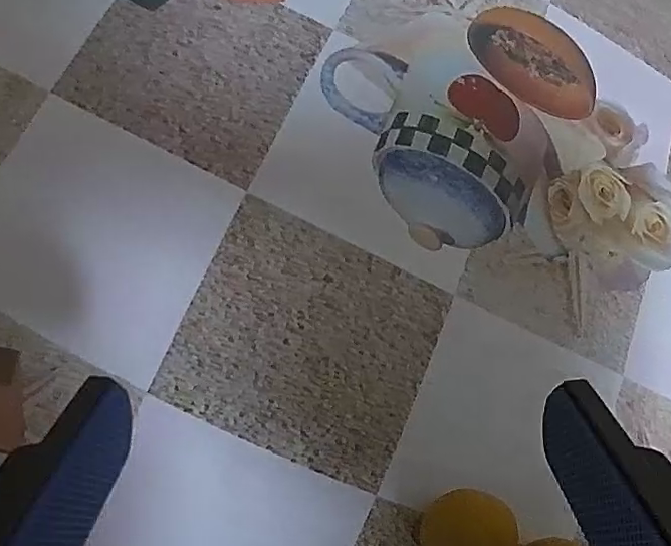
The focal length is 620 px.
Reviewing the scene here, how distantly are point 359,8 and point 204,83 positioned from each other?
5.9 centimetres

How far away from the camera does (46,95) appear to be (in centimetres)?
16.1

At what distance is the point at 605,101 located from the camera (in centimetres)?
20.7

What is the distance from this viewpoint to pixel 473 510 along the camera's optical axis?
15.3 centimetres

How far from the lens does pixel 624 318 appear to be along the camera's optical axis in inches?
7.50

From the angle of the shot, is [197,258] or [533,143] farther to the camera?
[533,143]

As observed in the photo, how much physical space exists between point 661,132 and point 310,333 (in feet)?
0.514

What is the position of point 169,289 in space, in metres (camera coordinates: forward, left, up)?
(0.159, 0.044, -0.005)

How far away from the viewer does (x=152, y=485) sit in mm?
147

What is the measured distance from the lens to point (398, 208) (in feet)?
0.589

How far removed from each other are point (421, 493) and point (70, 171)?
13.2 cm

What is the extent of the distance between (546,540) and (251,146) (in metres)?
0.142

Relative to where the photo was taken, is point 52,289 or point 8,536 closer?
point 8,536

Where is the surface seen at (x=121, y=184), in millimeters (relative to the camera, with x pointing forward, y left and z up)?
(161, 59, 24)

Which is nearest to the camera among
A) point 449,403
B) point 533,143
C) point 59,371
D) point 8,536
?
point 8,536

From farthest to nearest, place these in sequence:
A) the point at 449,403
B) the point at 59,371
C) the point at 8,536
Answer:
1. the point at 449,403
2. the point at 59,371
3. the point at 8,536

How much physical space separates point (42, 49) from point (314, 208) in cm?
9.7

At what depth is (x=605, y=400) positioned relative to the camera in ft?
0.600

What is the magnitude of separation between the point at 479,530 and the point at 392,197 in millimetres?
97

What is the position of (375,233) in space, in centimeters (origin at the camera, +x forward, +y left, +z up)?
(17.6, -1.1, 1.1)

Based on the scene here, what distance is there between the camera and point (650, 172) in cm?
20.6

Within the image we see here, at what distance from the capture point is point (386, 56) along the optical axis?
189mm
